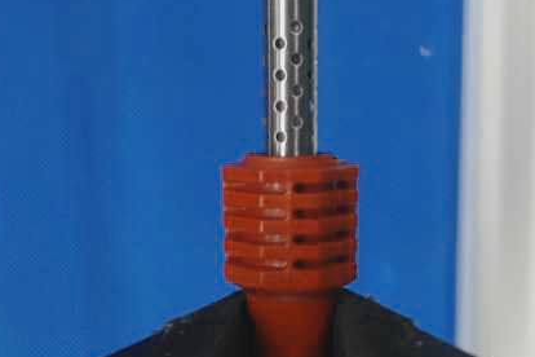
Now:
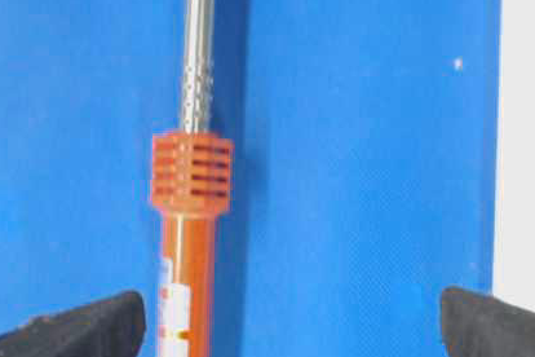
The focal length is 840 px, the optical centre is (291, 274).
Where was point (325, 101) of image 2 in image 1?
hidden
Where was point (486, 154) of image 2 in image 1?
[443, 135]
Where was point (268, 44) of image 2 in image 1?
[234, 31]
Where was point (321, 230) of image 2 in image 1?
hidden
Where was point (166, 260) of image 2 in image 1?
moved
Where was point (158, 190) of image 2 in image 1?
moved
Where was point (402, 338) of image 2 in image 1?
hidden
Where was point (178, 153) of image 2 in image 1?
moved
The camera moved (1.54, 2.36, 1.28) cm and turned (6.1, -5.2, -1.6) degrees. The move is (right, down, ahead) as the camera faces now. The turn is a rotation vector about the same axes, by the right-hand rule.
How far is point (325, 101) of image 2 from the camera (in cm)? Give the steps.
In image 1: hidden, so can't triangulate
Depth ≈ 26.8 cm
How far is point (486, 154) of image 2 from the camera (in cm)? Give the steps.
In image 1: (443, 135)
Lens distortion: small
With the camera's turn undone = (443, 135) rotated by (-6.1, 5.2, 1.6) degrees = (524, 229)
Parallax in y = 229 − 154 = 75 px
Pixels from centre = 229 − 274 = -45 px
Depth = (focal length × move down − pixels from centre × move ahead) ÷ parallax = (840 × 2.36 − (-45) × 1.28) ÷ 75 = (1982.4 − (-57.6)) ÷ 75 = 2040 ÷ 75 = 27.2 cm
